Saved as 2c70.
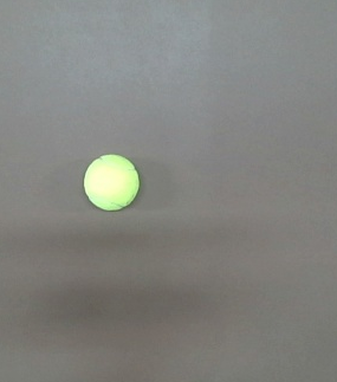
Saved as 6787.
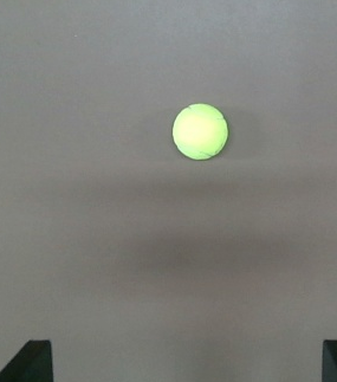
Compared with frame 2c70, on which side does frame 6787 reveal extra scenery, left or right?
left

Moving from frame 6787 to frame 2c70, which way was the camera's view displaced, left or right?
right

